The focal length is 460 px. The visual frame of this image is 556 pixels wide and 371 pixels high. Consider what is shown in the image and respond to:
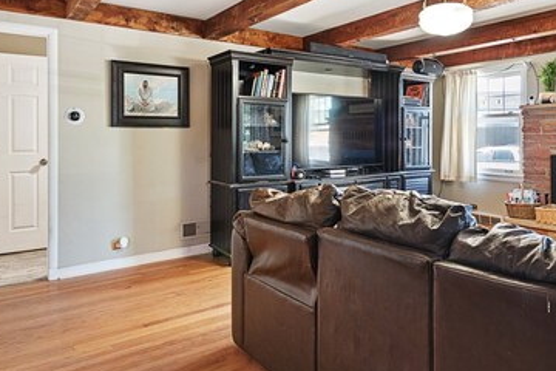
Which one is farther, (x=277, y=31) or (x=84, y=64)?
(x=277, y=31)

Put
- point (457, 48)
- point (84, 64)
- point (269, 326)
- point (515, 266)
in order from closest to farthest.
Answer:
point (515, 266) < point (269, 326) < point (84, 64) < point (457, 48)

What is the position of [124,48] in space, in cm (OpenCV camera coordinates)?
(-140, -127, 427)

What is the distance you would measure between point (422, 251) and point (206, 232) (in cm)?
358

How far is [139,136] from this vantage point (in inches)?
174

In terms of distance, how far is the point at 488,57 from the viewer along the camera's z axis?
5.36 m

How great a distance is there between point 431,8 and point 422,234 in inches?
70.3

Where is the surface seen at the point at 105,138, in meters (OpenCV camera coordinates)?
(-1.53, -0.44, 4.27)

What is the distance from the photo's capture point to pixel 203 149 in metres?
4.75

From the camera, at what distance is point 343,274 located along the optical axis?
1.80 meters

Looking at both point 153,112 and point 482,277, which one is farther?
point 153,112

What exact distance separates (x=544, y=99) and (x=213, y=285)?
396cm

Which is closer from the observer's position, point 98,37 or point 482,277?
point 482,277

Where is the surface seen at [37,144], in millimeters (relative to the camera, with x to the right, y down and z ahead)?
(-2468, -452, 5018)

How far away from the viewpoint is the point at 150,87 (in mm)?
4400

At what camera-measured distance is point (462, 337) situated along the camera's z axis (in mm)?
1342

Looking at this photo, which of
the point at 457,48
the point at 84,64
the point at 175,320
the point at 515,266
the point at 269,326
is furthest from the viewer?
the point at 457,48

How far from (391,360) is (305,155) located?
11.2 ft

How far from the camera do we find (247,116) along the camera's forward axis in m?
4.42

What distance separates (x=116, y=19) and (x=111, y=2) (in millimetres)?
153

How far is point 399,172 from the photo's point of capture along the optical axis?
537 centimetres

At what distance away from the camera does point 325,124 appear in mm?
5041

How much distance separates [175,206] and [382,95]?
276cm
